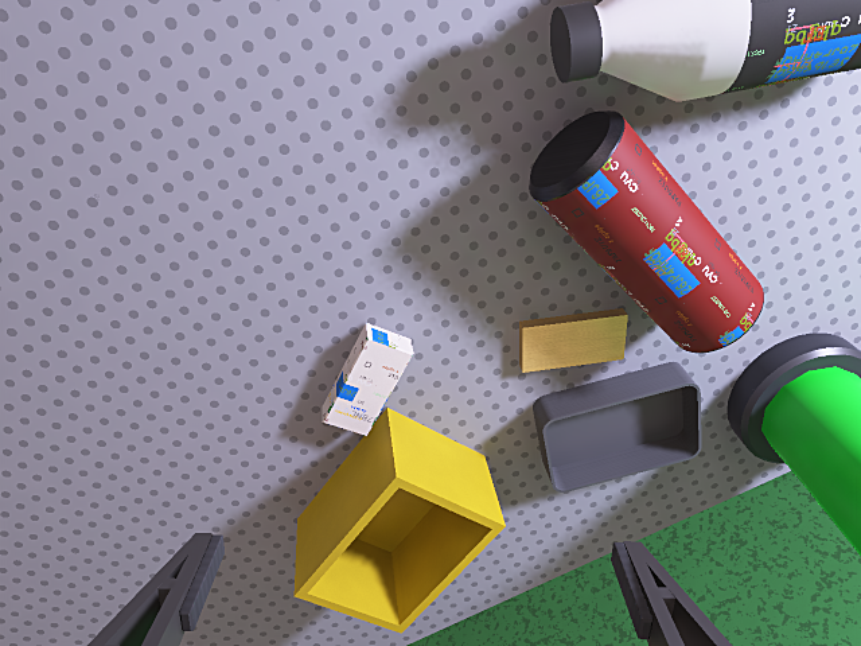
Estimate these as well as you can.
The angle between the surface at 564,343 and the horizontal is 0 degrees.
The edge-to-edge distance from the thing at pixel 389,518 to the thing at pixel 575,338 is 6.5 cm.
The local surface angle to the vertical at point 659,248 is 89 degrees.
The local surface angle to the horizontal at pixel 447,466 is 90 degrees.
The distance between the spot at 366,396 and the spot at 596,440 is 15.7 cm.
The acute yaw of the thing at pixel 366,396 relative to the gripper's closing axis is 64 degrees.
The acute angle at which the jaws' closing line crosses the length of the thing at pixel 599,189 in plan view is 44 degrees.
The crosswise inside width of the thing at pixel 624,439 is 5.7 cm.
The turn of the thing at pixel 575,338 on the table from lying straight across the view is 4 degrees.
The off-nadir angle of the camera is 31 degrees.
